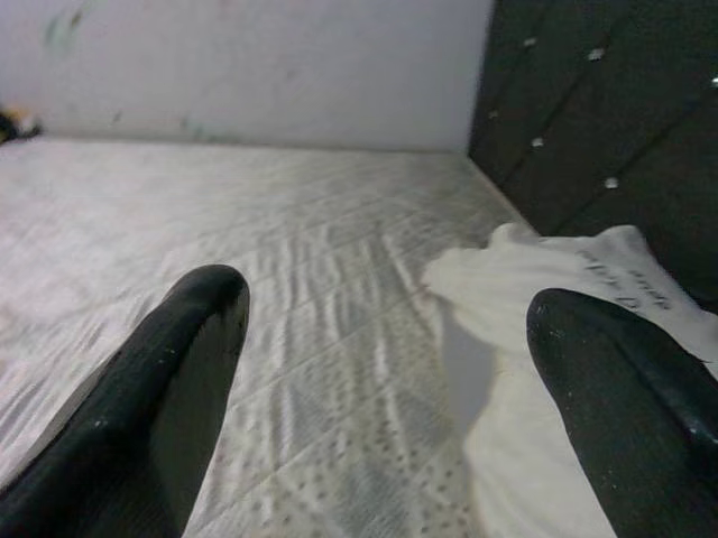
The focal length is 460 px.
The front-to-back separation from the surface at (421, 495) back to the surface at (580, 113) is 353 mm.
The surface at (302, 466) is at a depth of 462 mm.
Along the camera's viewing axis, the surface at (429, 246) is 882 mm out.
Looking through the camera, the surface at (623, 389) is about 71 mm away.
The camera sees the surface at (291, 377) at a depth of 566 mm.
